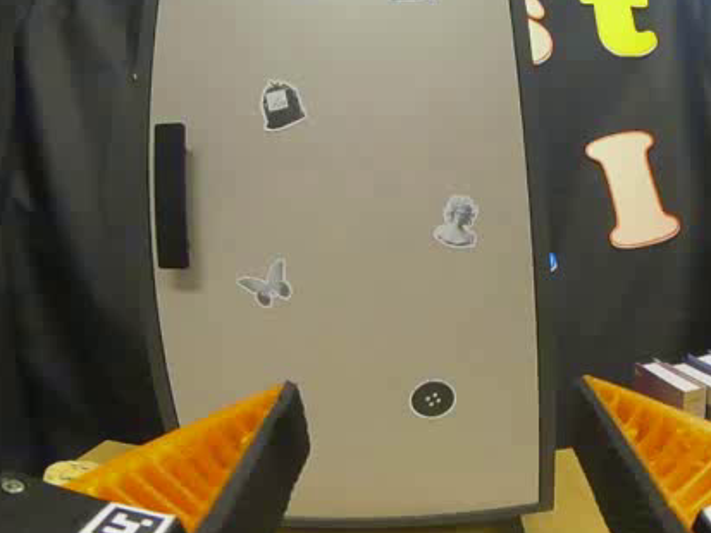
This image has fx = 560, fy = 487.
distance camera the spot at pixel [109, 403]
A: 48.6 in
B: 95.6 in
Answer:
A: 48.6 in
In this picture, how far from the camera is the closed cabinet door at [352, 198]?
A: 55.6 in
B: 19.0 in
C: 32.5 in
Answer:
B: 19.0 in
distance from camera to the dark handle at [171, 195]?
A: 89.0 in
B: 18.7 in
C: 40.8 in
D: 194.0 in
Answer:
B: 18.7 in
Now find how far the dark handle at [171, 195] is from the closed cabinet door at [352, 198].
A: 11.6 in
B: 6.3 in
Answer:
B: 6.3 in
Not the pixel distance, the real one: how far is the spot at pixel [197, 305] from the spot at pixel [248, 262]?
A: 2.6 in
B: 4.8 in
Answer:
A: 2.6 in
